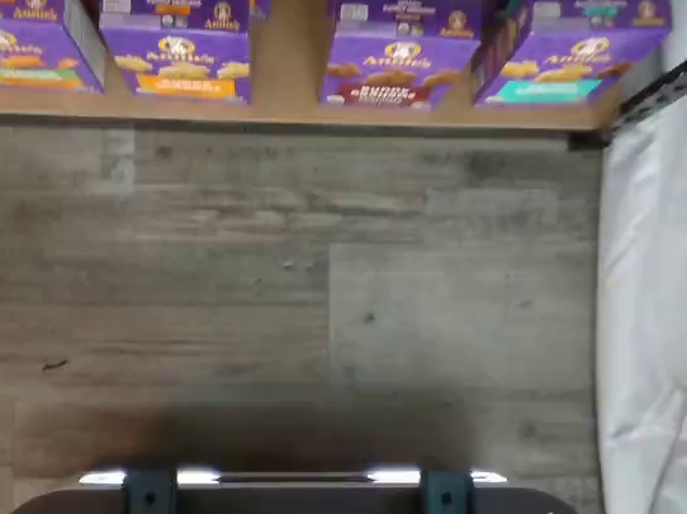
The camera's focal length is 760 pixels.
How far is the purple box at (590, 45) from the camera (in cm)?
76.0
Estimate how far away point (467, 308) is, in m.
0.975
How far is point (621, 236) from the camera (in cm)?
97.1
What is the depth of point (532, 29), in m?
0.727
